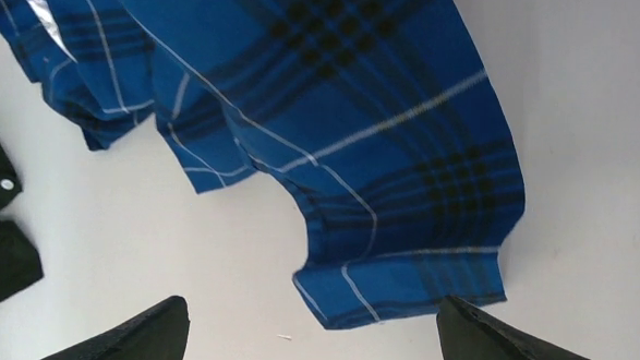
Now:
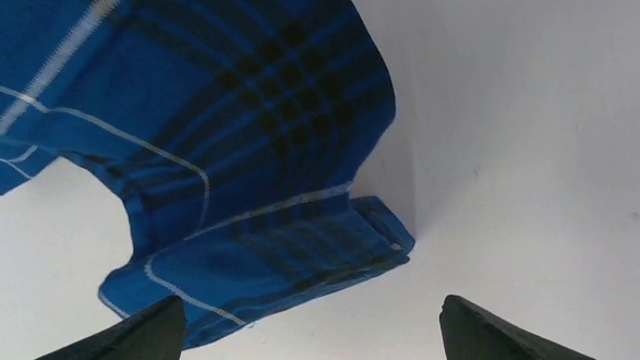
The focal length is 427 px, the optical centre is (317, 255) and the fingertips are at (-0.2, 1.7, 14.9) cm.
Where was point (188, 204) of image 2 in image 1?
[359, 233]
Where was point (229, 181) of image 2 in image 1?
[394, 225]
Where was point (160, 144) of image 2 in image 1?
[361, 193]
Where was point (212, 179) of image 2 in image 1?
[380, 220]
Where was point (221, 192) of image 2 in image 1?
[387, 230]
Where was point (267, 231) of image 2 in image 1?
[437, 263]
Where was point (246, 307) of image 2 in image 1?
[389, 308]
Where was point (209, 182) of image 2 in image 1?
[377, 222]
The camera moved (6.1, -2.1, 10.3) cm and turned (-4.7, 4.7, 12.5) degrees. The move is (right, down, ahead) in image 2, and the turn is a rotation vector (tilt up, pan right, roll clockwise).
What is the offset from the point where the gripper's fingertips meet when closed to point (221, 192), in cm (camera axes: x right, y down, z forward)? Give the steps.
Same point in image 1: (387, 230)
Lens distortion: small
Without the rotation = (387, 230) rotated by (4.7, -4.7, -12.5) degrees = (341, 184)
Shift in x = 341 - 221 = 120 px
Pixels from centre = 341 - 317 = 24 px
Depth = (focal length * move right - pixels from centre * move ahead) / shift = (427 * 6.1 - 24 * 10.3) / 120 = (2604.7 - 247.2) / 120 = 2357.5 / 120 = 19.6 cm
Right of the camera = (x - centre x) * depth / focal length = (221 - 317) * 19.6 / 427 = -4.4 cm
Down from the camera = (y - centre y) * depth / focal length = (192 - 255) * 19.6 / 427 = -2.9 cm
From the fingertips = (right, down, depth) - fingertips = (-4.4, -2.9, 19.6) - (-0.2, 1.7, 14.9) = (-4.2, -4.6, 4.7) cm
Between the fingers? no
